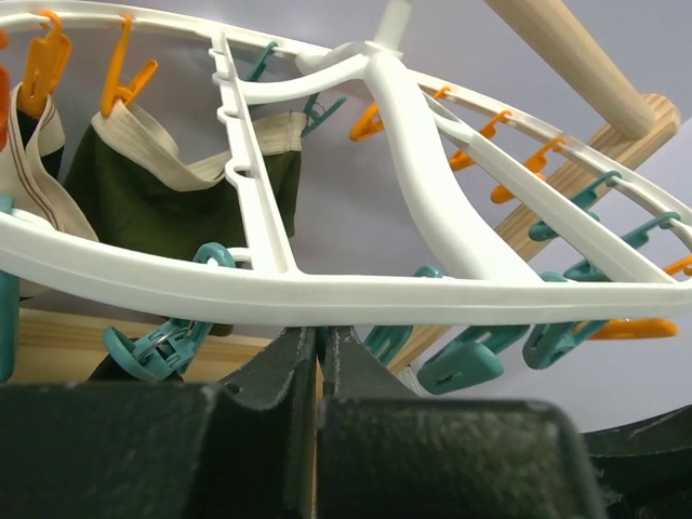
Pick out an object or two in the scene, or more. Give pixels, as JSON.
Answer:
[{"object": "hanger", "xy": [324, 298]}]

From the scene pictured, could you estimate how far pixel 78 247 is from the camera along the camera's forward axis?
0.098 m

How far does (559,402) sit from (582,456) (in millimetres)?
782

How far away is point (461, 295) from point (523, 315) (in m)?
0.028

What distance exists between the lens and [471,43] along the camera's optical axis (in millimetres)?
439

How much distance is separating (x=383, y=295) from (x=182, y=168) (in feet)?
0.964

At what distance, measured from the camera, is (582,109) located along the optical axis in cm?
54.7

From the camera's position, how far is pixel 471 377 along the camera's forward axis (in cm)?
16.4

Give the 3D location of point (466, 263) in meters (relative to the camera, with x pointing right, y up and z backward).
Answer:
(0.044, 0.000, -0.152)

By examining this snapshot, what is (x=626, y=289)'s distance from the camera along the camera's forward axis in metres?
0.156

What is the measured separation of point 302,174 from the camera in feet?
1.588

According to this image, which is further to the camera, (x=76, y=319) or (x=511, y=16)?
(x=76, y=319)

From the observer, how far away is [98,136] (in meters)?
0.346

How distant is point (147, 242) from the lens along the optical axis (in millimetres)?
406

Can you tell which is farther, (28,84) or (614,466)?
(28,84)

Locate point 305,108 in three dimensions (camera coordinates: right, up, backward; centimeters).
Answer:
(-3.7, 14.6, -40.3)

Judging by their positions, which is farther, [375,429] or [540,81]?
[540,81]
